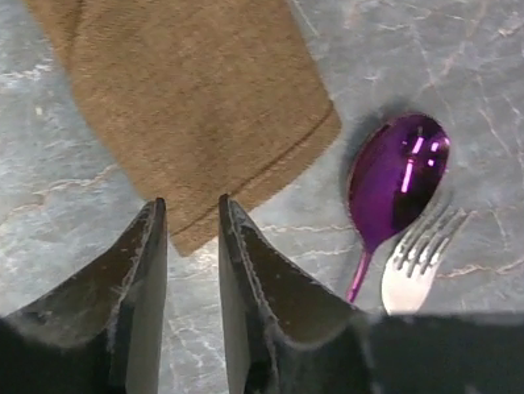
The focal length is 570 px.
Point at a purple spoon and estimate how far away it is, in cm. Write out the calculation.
Pixel: (396, 175)
Opposite edges: (349, 178), (409, 223)
Apparent span = √((409 - 349)² + (223 - 178)²) = 75 px
True span ≈ 3.1 cm
Distance from the camera = focal length × true span / apparent span = 570 × 3.1 / 75 = 23.6 cm
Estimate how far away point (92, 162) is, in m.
0.223
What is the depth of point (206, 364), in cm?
25.1
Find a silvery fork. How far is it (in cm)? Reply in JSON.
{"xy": [420, 258], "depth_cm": 24.8}
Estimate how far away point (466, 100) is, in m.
0.233
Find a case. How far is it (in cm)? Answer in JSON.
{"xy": [157, 28], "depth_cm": 18.4}
